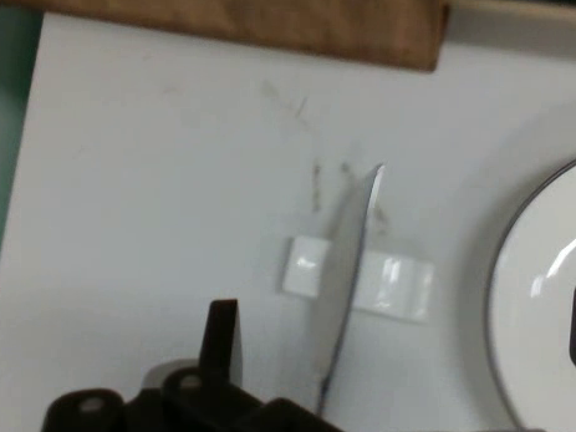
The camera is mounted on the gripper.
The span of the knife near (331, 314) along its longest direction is 4 inches.
